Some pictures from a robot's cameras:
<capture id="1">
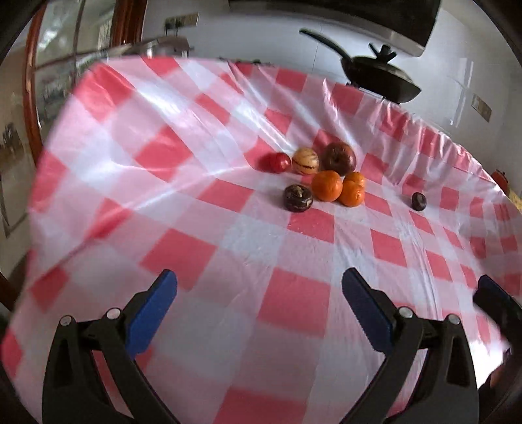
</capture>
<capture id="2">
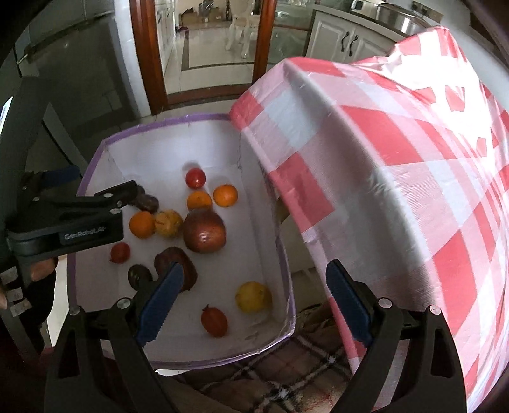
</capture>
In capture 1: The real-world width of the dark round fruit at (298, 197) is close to 3.8 cm.
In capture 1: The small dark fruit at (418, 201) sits 31.8 cm from the camera.
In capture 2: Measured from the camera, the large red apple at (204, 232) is 24.2 cm away.
